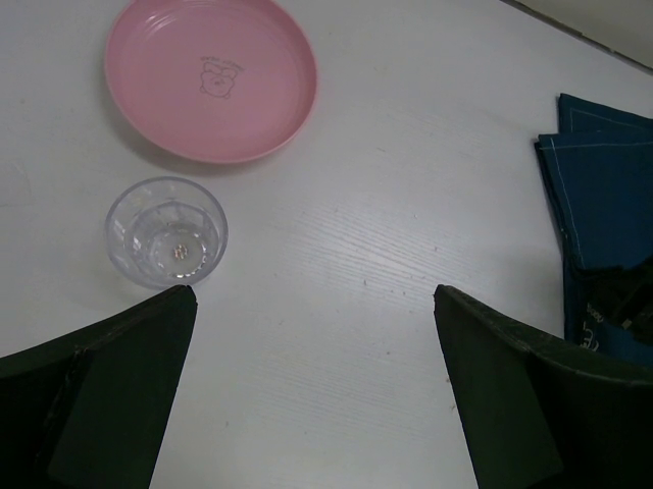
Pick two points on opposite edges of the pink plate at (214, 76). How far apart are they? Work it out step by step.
Real size ≈ 19.9 cm
Opposite edges: (108, 81), (316, 81)
Size in pixels = 316 − 108 = 208 px
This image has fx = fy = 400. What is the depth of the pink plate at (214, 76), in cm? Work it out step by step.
Depth = focal length × real size ÷ size in pixels = 400 × 19.9 ÷ 208 = 38.3 cm
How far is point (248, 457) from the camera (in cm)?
34.6
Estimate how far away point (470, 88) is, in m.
0.480
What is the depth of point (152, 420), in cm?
11.3
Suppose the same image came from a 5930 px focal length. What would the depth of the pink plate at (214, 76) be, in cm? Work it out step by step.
Depth = focal length × real size ÷ size in pixels = 5930 × 19.9 ÷ 208 = 567.3 cm
